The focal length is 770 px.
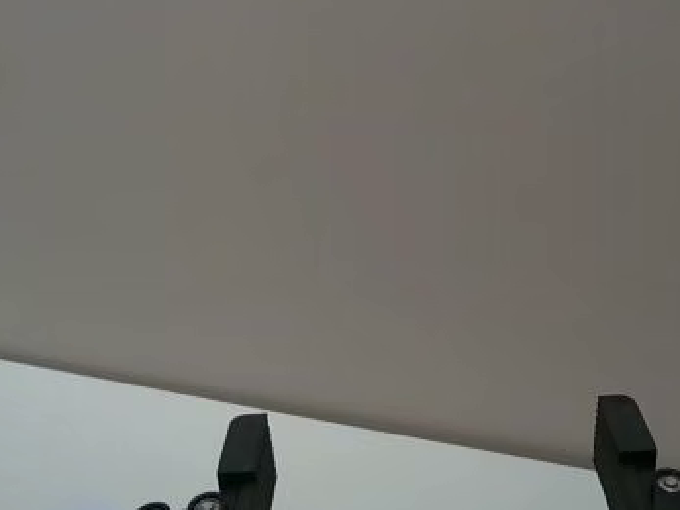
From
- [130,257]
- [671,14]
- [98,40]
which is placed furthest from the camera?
[130,257]

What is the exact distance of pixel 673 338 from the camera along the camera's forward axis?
1.353ft

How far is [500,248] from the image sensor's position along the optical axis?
16.83 inches

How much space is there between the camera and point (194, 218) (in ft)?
1.64

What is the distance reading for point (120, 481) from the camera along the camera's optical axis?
473 mm

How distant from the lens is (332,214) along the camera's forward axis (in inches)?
18.08

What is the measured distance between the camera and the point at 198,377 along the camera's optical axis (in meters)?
0.56

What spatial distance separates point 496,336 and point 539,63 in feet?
0.54

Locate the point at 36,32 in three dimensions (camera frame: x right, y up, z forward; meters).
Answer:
(-0.183, 0.135, 0.480)

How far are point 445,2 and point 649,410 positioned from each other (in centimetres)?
25.9

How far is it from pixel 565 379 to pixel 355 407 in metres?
0.14

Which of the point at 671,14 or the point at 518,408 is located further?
the point at 518,408

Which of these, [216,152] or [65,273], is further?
[65,273]

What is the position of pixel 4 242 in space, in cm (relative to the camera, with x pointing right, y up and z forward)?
(-23.7, 1.0, 57.1)

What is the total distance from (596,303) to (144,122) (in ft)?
0.95

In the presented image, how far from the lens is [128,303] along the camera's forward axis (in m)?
0.55

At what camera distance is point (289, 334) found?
511mm

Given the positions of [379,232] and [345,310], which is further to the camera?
[345,310]

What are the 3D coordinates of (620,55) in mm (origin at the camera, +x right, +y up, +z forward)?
(135, 96, 358)

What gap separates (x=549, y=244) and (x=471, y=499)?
154 mm

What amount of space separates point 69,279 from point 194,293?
101mm

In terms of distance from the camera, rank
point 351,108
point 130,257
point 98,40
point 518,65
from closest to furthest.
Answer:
point 518,65 < point 351,108 < point 98,40 < point 130,257

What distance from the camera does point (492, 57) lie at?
0.38 meters
